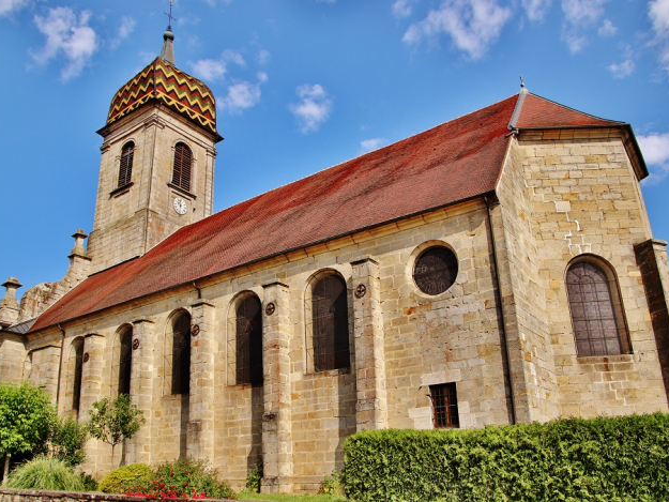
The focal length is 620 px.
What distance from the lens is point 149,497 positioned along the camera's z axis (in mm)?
10390

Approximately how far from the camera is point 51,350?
23580 millimetres

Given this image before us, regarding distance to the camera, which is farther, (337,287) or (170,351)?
(170,351)

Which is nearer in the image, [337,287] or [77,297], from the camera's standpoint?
[337,287]

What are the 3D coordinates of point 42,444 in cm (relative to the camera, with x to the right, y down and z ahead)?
(-954, 632, 2010)

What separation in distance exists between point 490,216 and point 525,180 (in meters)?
2.88

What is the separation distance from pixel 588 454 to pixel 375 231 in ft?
26.1

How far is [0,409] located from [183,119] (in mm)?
17639

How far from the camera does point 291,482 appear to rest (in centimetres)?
1497

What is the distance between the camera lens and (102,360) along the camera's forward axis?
21661 millimetres

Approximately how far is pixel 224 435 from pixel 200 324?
327 cm

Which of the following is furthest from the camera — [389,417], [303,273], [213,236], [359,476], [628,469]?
[213,236]

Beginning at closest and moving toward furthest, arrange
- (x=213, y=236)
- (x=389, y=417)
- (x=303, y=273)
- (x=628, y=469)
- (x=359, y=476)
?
(x=628, y=469) → (x=359, y=476) → (x=389, y=417) → (x=303, y=273) → (x=213, y=236)

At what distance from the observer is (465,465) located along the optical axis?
997 centimetres

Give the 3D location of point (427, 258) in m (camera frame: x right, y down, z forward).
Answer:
(2.26, 0.18, 15.05)

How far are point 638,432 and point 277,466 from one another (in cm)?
871

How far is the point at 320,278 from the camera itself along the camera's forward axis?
55.0 feet

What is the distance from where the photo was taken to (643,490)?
878 centimetres

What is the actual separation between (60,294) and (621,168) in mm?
23980

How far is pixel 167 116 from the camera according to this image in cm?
3099

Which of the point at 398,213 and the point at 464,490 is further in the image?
the point at 398,213

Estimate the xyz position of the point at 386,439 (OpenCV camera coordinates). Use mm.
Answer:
(929, 3338, 10990)

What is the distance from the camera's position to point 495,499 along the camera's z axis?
31.5ft
